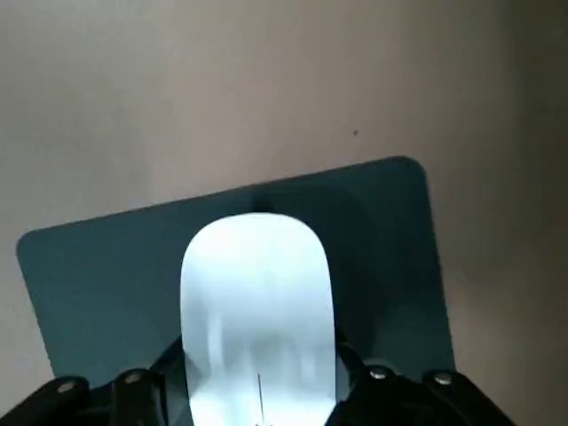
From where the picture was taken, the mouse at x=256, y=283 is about 139 millimetres away.
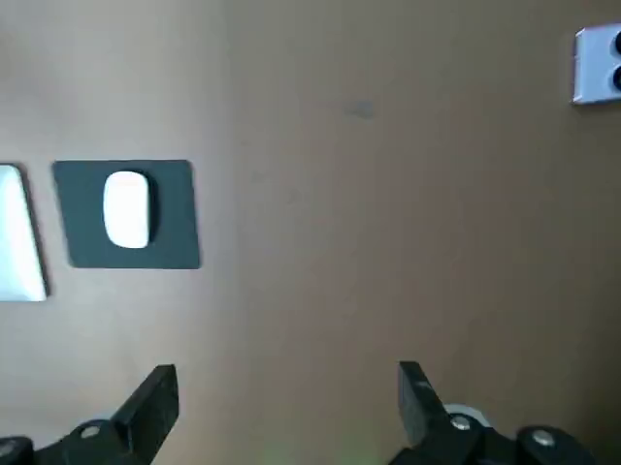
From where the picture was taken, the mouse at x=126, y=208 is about 531 millimetres away.
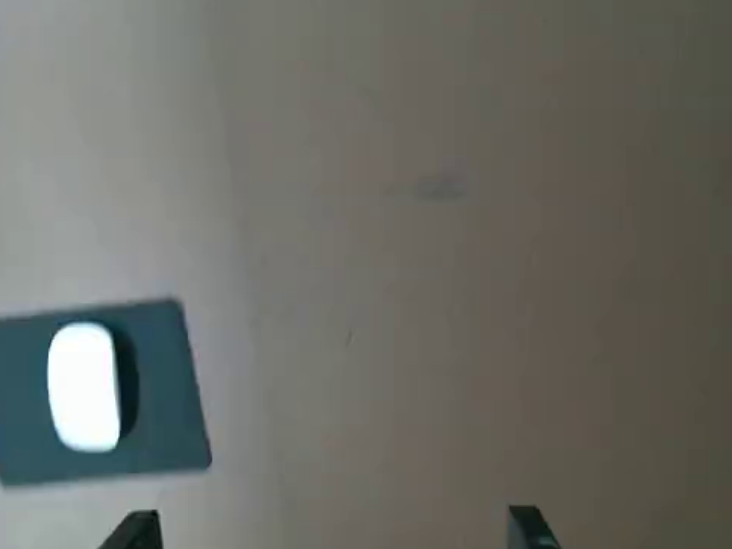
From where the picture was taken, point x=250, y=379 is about 521 millimetres away.
